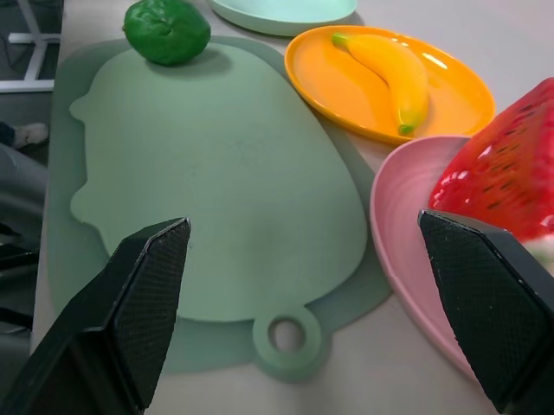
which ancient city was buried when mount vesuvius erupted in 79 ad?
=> pompeii was buried by that eruption, along with nearby herculaneum.
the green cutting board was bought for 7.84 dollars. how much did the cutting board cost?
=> it cost 7.84 dollars.
Length of the straight line joining pixel [332, 51] and pixel [128, 262]? [centimetres] Format: JSON
=> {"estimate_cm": 35.5}
What depth would a depth sensor at the camera report for pixel [160, 132]? [centimetres] Format: JSON
=> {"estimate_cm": 24.9}
What's the camera depth reading for the pink plate near [408, 225]? [centimetres] Format: JSON
=> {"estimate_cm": 21.6}
Based on this photo, what's the distance between the pink plate near [408, 225] and pixel [230, 300]? [centimetres] Format: JSON
=> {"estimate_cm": 12.1}
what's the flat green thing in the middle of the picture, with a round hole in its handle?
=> it's a green cutting board.
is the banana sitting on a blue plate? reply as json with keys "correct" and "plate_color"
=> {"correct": false, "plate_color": "orange"}
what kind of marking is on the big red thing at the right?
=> darker seed-like spots
